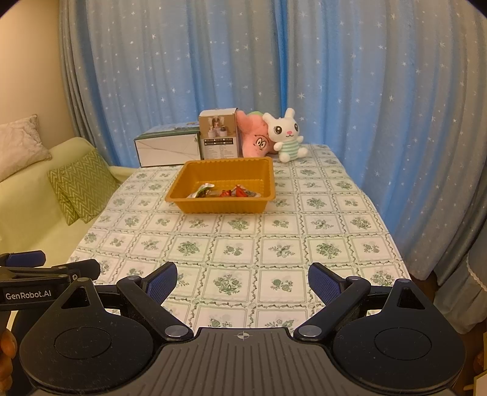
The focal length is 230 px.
Measured from the camera, the white plush rabbit at <283, 129> is 749 mm away.
Edge to edge, the yellow plastic tray at <254, 174> spans 274 mm.
